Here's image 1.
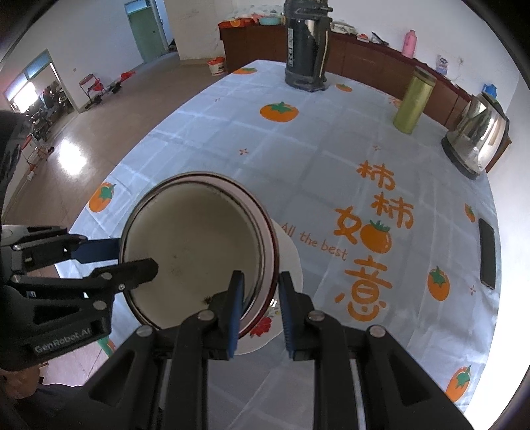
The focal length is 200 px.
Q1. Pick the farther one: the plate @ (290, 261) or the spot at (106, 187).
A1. spot at (106, 187)

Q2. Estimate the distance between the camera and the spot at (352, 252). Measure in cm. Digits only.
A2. 26.8

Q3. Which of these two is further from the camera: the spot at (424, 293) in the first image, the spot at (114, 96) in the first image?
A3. spot at (114, 96) in the first image

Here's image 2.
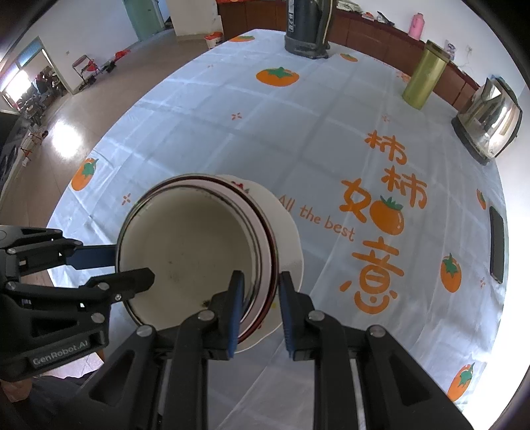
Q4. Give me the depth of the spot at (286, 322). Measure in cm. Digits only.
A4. 8.2

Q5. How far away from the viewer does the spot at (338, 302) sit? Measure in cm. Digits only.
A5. 20.2

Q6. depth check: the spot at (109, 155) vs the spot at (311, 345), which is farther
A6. spot at (109, 155)

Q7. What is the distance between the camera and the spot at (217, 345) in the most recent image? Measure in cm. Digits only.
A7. 6.6

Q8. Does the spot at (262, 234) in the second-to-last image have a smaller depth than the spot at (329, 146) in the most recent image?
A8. yes

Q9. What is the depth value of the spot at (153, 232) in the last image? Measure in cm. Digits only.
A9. 14.7

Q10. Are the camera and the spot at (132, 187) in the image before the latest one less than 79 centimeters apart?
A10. yes

